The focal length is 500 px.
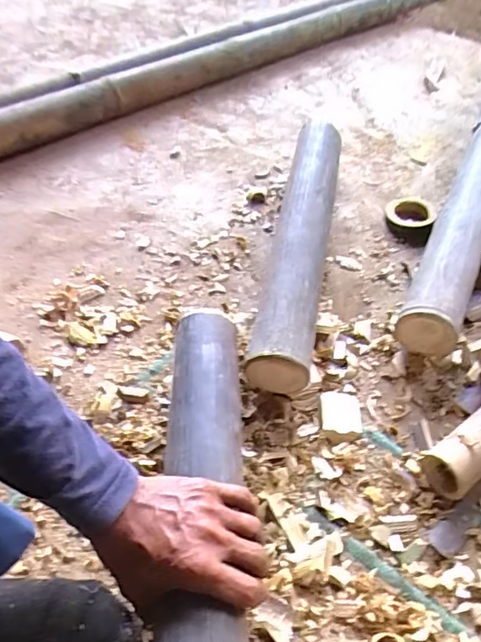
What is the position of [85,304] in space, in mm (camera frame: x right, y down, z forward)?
(-207, -21, 692)

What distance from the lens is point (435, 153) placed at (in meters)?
0.928

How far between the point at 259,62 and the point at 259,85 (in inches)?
3.23

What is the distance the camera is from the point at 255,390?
604mm

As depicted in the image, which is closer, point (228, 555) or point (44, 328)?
point (228, 555)

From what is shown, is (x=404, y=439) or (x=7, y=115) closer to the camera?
(x=404, y=439)

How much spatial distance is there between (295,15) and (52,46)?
1.680 ft

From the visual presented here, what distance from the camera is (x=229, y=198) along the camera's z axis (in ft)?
2.757

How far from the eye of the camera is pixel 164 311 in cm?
68.8

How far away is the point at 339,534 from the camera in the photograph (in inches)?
19.58

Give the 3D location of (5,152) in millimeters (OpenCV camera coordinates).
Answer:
(-395, -283, 900)

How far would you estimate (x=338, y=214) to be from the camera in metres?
0.822

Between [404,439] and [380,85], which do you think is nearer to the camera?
[404,439]

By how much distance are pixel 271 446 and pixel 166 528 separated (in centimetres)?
20.1

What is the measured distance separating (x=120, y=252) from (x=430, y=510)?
539mm

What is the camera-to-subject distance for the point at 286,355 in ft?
1.783

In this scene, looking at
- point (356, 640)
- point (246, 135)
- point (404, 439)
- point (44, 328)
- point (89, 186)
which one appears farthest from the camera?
point (246, 135)

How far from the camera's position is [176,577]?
14.71 inches

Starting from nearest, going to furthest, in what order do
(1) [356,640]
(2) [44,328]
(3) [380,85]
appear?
(1) [356,640] → (2) [44,328] → (3) [380,85]

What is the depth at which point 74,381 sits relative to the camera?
621 mm

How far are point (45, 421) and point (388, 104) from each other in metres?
0.940

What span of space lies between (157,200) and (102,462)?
1.734ft

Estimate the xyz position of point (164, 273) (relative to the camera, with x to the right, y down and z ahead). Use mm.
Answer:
(-107, -67, 736)
